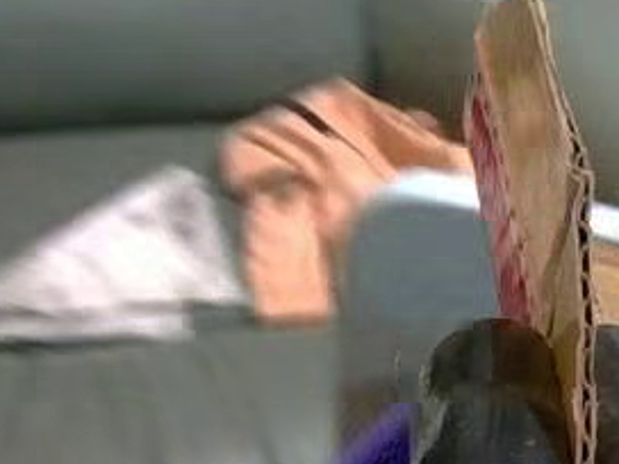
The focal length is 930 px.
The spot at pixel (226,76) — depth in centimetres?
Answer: 90.6 cm
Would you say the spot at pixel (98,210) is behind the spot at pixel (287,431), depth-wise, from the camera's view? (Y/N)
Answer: Y
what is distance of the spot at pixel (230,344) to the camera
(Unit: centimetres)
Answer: 61.1 cm
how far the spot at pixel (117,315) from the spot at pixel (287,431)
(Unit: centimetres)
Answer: 16.4 cm
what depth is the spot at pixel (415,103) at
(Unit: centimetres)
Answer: 90.8 cm
